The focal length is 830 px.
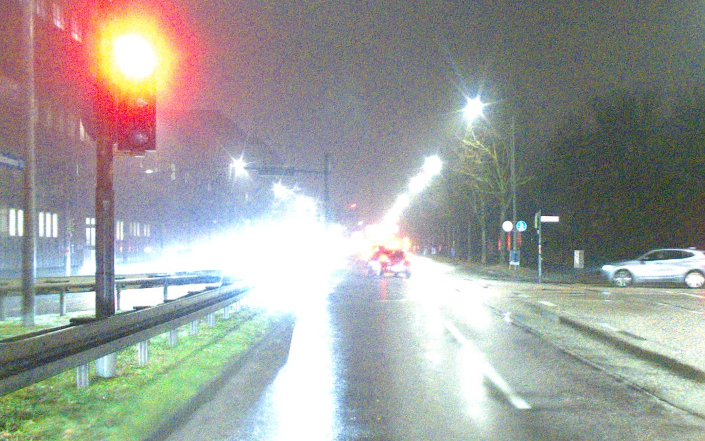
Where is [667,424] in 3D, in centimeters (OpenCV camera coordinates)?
(288, 178, 741)

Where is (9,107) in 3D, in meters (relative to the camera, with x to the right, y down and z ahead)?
(-23.45, -7.33, 58.58)

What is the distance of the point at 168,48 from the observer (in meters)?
8.89

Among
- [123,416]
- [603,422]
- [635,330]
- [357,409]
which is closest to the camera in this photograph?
[123,416]

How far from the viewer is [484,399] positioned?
8.70 meters

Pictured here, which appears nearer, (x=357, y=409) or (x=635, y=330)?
(x=357, y=409)

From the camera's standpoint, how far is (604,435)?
7.05 meters

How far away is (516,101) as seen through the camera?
55926mm

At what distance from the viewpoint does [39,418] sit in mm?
6455

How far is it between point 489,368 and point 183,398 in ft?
15.2

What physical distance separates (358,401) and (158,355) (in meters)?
2.86

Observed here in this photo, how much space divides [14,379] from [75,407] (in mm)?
1789

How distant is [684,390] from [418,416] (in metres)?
3.45

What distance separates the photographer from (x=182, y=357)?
33.1 ft

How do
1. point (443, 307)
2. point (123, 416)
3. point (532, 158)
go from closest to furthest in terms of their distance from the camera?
point (123, 416)
point (443, 307)
point (532, 158)

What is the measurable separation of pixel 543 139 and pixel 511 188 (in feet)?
14.9

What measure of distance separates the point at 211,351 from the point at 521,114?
156 ft

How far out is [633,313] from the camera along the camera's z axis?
18.5 metres

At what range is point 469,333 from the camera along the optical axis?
49.6ft

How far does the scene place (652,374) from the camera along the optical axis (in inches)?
407

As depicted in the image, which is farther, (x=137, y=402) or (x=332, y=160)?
(x=332, y=160)

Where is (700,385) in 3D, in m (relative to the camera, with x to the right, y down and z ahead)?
(4.06, 1.83, 9.46)
